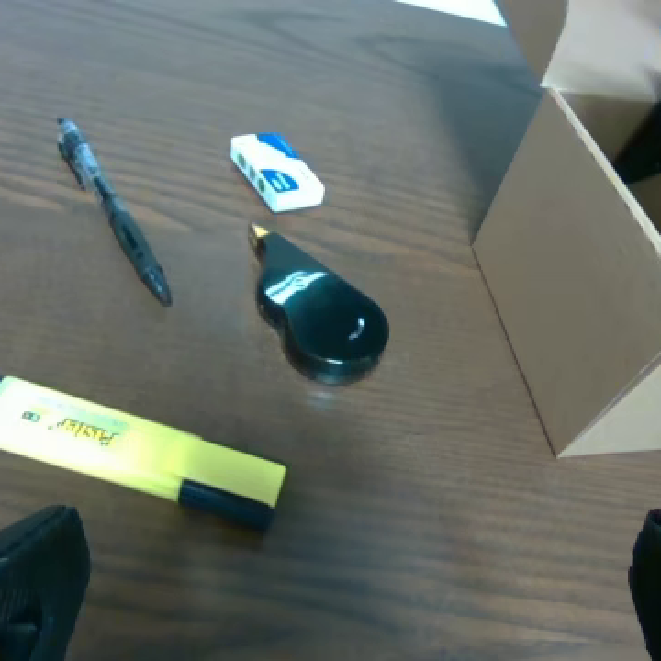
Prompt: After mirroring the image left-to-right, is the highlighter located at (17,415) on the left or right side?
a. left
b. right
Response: b

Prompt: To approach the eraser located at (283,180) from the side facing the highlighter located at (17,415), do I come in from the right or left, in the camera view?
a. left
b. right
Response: a

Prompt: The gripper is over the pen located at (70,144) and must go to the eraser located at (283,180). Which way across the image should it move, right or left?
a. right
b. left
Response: a

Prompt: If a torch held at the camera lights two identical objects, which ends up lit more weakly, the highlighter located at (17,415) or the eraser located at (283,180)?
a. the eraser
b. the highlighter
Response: a

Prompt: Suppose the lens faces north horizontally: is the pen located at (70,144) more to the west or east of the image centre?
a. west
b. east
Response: a

